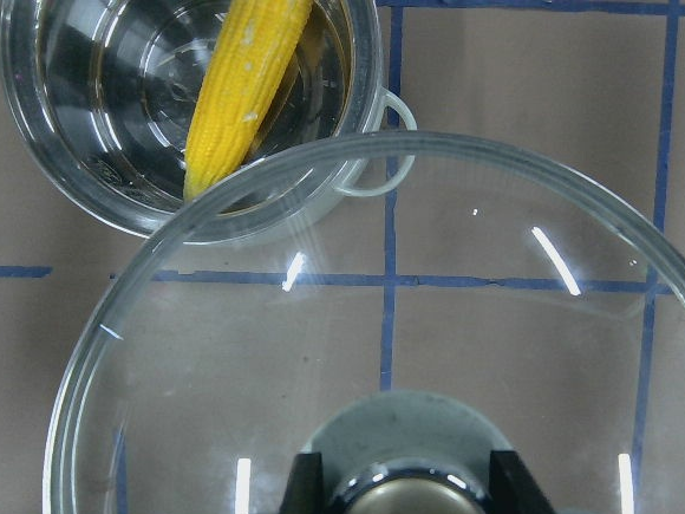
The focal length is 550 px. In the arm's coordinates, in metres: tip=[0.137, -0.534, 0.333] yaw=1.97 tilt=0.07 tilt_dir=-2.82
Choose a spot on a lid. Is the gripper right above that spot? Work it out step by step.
Lid: pixel (500, 286)
Where the gripper would land: (405, 481)
Error right in the image ≈ 0.110 m
Error up in the image ≈ 0.038 m
Image right, in the arm's axes = (cos(yaw), sin(yaw)) = (cos(1.97), sin(1.97)) = (-0.389, 0.921)
Image up, in the arm's axes = (-sin(yaw), cos(yaw)) = (-0.921, -0.389)
Move = error right · image right + error up · image up = 0.110 · (-0.389, 0.921) + 0.038 · (-0.921, -0.389) = (-0.078, 0.087) m
Target = tip + move = (0.137, -0.534) + (-0.078, 0.087) = (0.059, -0.447) m
Length of the move = √((-0.078)² + 0.087²) = 0.117 m
Lined up (within 0.02 m)? 0.117 ≥ 0.02, so no
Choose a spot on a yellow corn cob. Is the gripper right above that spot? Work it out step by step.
Yellow corn cob: pixel (261, 30)
Where the gripper would land: (405, 481)
Error right in the image ≈ -0.077 m
Error up in the image ≈ 0.222 m
Image right, in the arm's axes = (cos(yaw), sin(yaw)) = (cos(1.97), sin(1.97)) = (-0.389, 0.921)
Image up, in the arm's axes = (-sin(yaw), cos(yaw)) = (-0.921, -0.389)
Move = error right · image right + error up · image up = -0.077 · (-0.389, 0.921) + 0.222 · (-0.921, -0.389) = (-0.175, -0.157) m
Target = tip + move = (0.137, -0.534) + (-0.175, -0.157) = (-0.038, -0.691) m
Length of the move = √((-0.175)² + (-0.157)²) = 0.235 m
Lined up (within 0.02 m)? 0.235 ≥ 0.02, so no
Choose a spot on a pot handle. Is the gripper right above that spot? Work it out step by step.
Pot handle: pixel (392, 101)
Where the gripper would land: (405, 481)
Error right in the image ≈ 0.010 m (measured parallel to the ground, though from here the point appears left of the landing spot)
Error up in the image ≈ 0.168 m
Image right, in the arm's axes = (cos(yaw), sin(yaw)) = (cos(1.97), sin(1.97)) = (-0.389, 0.921)
Image up, in the arm's axes = (-sin(yaw), cos(yaw)) = (-0.921, -0.389)
Move = error right · image right + error up · image up = 0.010 · (-0.389, 0.921) + 0.168 · (-0.921, -0.389) = (-0.159, -0.056) m
Target = tip + move = (0.137, -0.534) + (-0.159, -0.056) = (-0.022, -0.590) m
Length of the move = √((-0.159)² + (-0.056)²) = 0.169 m
Lined up (within 0.02 m)? 0.169 ≥ 0.02, so no
